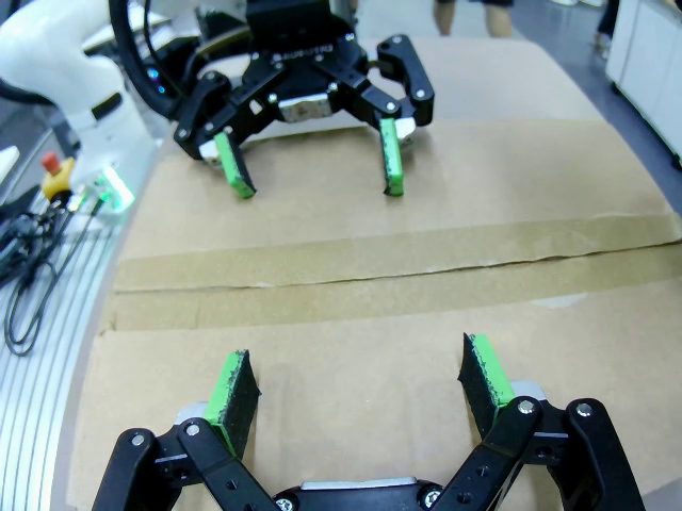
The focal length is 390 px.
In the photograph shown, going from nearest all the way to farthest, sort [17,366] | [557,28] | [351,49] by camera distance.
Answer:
[351,49]
[17,366]
[557,28]

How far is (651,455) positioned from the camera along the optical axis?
0.106m

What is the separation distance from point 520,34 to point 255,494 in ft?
10.717

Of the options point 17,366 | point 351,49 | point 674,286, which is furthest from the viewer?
point 17,366

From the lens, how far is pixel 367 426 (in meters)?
0.137

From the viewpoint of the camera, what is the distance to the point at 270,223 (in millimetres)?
211

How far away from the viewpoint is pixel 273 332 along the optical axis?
0.169 m

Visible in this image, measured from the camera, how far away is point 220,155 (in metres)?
0.216

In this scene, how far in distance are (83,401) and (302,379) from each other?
0.109m

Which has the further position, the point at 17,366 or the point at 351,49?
the point at 17,366

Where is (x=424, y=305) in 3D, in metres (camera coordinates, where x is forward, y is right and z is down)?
(0.168, 0.037, 0.018)

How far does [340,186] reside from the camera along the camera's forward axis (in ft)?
0.727

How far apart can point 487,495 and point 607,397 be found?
0.100m

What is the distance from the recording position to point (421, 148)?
0.234 metres

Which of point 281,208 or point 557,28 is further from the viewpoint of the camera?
point 557,28

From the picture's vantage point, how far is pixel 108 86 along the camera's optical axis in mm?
445

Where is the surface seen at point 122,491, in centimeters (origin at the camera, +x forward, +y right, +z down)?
(6.9, -5.1, 5.3)

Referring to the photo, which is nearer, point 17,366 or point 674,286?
point 674,286

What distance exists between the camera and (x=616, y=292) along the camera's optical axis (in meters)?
0.158

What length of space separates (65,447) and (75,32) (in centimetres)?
48.1

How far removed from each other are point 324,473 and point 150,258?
0.495ft

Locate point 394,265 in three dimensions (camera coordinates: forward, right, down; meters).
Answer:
(0.184, 0.025, 0.001)

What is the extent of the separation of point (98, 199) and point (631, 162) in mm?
692
